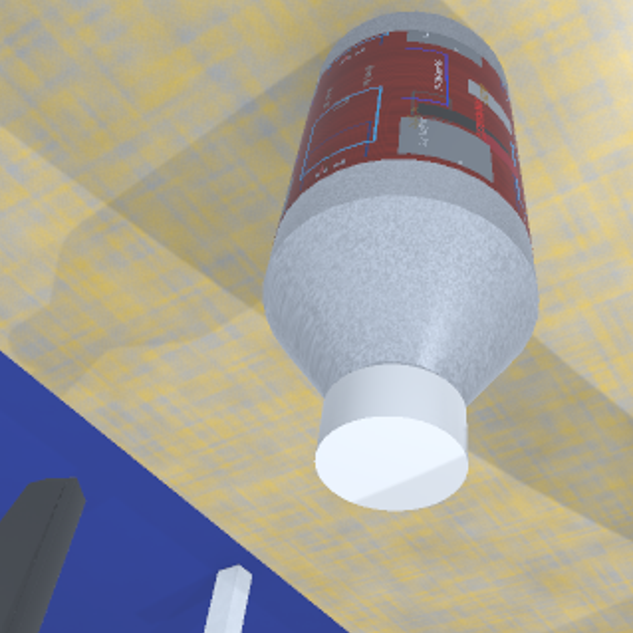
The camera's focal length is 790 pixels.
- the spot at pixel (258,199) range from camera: 0.300 metres
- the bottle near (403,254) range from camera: 0.165 metres
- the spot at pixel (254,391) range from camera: 0.376 metres
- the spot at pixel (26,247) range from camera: 0.330 metres
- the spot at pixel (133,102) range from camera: 0.278 metres
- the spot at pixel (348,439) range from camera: 0.153 metres
